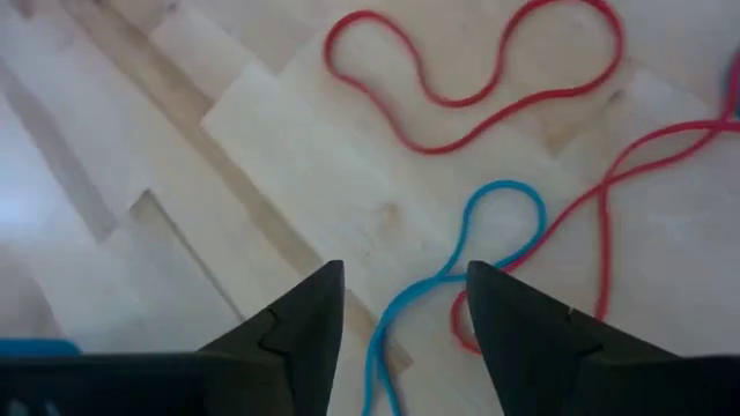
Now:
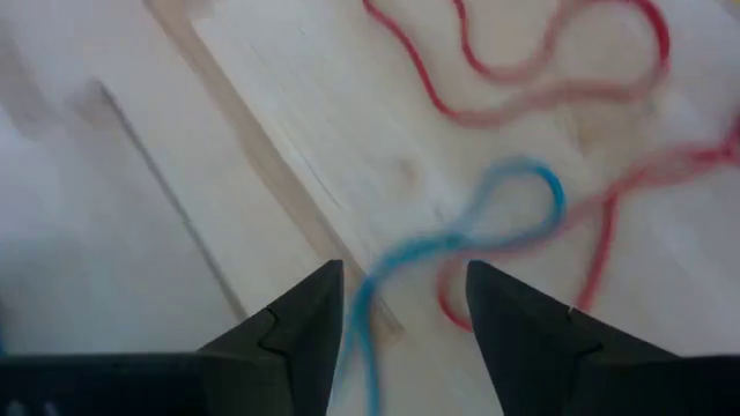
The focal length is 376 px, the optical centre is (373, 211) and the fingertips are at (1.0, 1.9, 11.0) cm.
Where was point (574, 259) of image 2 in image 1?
[576, 268]
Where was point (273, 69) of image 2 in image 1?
[267, 148]
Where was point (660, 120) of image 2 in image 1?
[634, 105]
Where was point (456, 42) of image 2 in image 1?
[415, 83]
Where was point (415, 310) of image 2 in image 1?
[425, 343]
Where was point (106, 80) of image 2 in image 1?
[152, 185]
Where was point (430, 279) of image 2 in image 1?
[435, 312]
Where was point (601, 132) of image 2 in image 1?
[572, 132]
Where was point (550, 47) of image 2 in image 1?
[504, 63]
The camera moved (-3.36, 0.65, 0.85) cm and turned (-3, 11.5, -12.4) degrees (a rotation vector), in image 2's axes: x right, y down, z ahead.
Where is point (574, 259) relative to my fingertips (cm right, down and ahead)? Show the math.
Same point in image 1: (576, 268)
Lens distortion: small
With the camera's turn undone = (576, 268) rotated by (3, -11.5, 12.4) degrees = (473, 275)
Disparity in x = 473 - 574 = -101 px
Pixels from centre = 473 - 373 = 100 px
Depth = (focal length · move right - pixels from centre · move ahead) / disparity = (376 · (-3.36) - 100 · 0.85) / (-101) = (-1263.36 - 85) / (-101) = -1348.36 / (-101) = 13.4 cm
Right of the camera = (x - centre x) · depth / focal length = (574 - 373) · 13.4 / 376 = 7.2 cm
Down from the camera = (y - centre y) · depth / focal length = (259 - 211) · 13.4 / 376 = 1.7 cm
Offset = (right, down, depth) - fingertips = (7.2, 1.7, 13.4) - (1.0, 1.9, 11.0) = (6.2, -0.2, 2.4) cm
If I closed now, would that point be between the fingertips? no
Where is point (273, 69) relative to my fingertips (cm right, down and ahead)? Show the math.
Same point in image 1: (267, 148)
Lens distortion: small
With the camera's turn undone = (267, 148) rotated by (3, -11.5, 12.4) degrees = (199, 90)
Disparity in x = 199 - 273 = -74 px
Pixels from centre = 199 - 373 = -174 px
Depth = (focal length · move right - pixels from centre · move ahead) / disparity = (376 · (-3.36) - (-174) · 0.85) / (-74) = (-1263.36 - (-147.9)) / (-74) = -1115.46 / (-74) = 15.1 cm
Right of the camera = (x - centre x) · depth / focal length = (273 - 373) · 15.1 / 376 = -4.0 cm
Down from the camera = (y - centre y) · depth / focal length = (69 - 211) · 15.1 / 376 = -5.7 cm
Offset = (right, down, depth) - fingertips = (-4.0, -5.7, 15.1) - (1.0, 1.9, 11.0) = (-5.0, -7.6, 4.1) cm
If I closed now, would that point be between the fingertips? no
